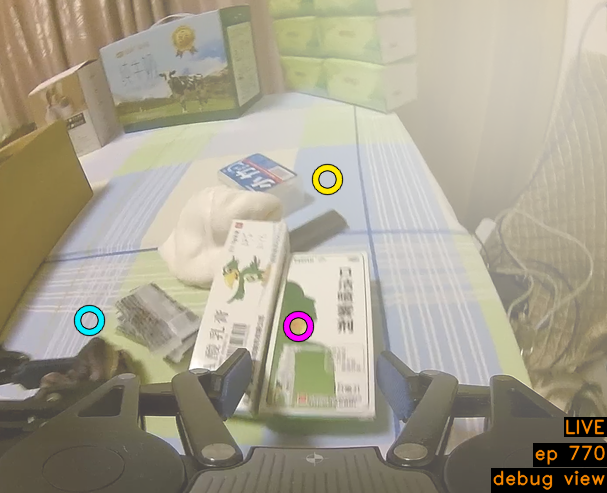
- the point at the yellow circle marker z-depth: 0.350 meters
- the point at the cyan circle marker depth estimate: 0.238 meters
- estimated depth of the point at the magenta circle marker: 0.179 meters
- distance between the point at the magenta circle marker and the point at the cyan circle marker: 0.195 meters
